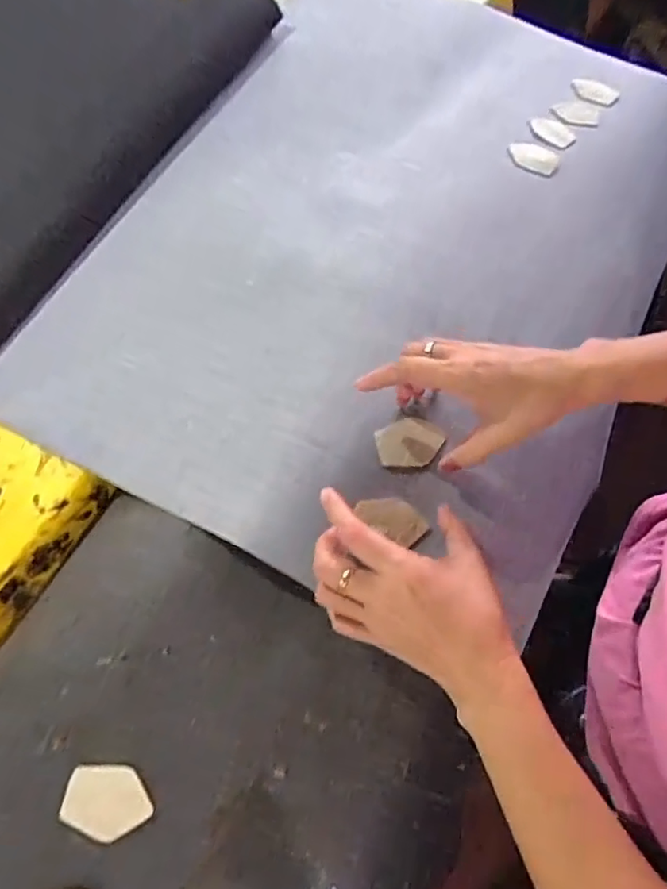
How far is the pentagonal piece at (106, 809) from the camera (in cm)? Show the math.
Edge pixels: (60, 806), (154, 806)
Physical size ≈ 5.9 cm
Apparent size = 154 - 60 = 94 px
Focal length ≈ 570 px
Depth = focal length * physical size / apparent size = 570 * 5.9 / 94 = 35.8 cm
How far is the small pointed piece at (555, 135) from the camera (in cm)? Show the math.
Edge pixels: (529, 121), (573, 143)
Physical size ≈ 5.4 cm
Apparent size = sqrt((573 - 529)^2 + (143 - 121)^2) = 49 px
Depth = focal length * physical size / apparent size = 570 * 5.4 / 49 = 62.8 cm
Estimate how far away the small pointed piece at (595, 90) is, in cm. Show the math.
Edge pixels: (571, 83), (617, 100)
Physical size ≈ 5.8 cm
Apparent size = sqrt((617 - 571)^2 + (100 - 83)^2) = 49 px
Depth = focal length * physical size / apparent size = 570 * 5.8 / 49 = 67.5 cm
